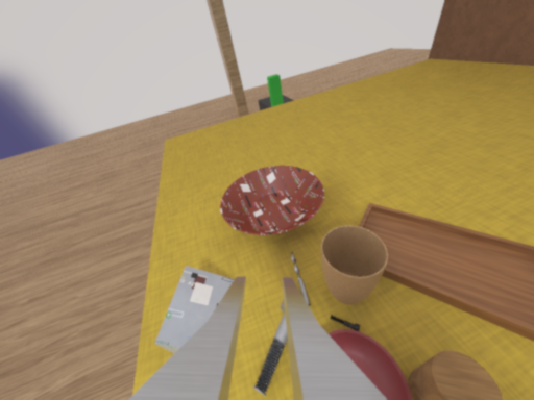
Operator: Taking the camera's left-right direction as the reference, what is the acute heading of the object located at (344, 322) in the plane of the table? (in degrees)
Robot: approximately 27°
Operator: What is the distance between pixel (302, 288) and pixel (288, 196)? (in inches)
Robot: approximately 8 in
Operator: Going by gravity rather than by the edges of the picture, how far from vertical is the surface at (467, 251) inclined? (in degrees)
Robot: approximately 90°
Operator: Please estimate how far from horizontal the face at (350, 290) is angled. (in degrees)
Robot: approximately 87°
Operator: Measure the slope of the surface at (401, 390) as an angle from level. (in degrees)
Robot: approximately 57°
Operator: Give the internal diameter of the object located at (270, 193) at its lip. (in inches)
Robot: approximately 7 in
